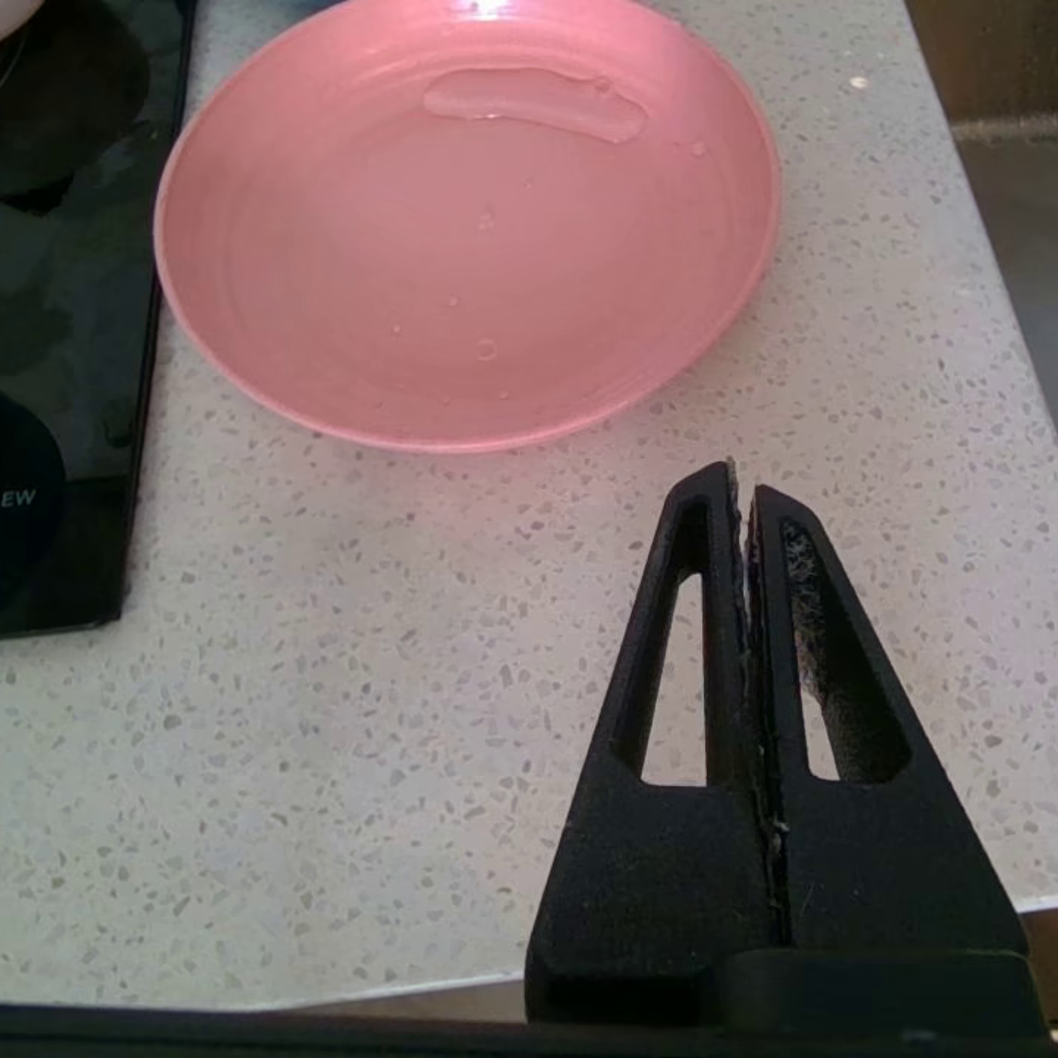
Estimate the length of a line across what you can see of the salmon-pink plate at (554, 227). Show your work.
Physical size ≈ 20.3 cm
Endpoints: (155, 227), (776, 227)
Size in the image = 776 − 155 = 621 px
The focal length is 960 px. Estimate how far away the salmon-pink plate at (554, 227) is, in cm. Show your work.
Depth = focal length × physical size ÷ size in the image = 960 × 20.3 ÷ 621 = 31.4 cm
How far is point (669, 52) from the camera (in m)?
0.354
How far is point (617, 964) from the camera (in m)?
0.072
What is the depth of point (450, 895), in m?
0.244
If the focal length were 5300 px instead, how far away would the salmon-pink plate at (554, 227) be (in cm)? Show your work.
Depth = focal length × physical size ÷ size in the image = 5300 × 20.3 ÷ 621 = 173.3 cm
